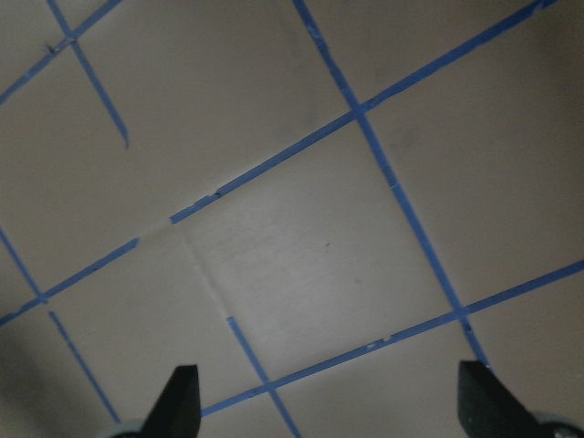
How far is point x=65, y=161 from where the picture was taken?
~52.2 centimeters.
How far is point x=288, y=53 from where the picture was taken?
~43.1 centimeters.
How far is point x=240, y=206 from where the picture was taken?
~48.3 centimeters.
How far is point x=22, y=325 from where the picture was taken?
~60.4 centimeters.
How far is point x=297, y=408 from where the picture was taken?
~53.1 centimeters.
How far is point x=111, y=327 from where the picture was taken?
~56.7 centimeters.
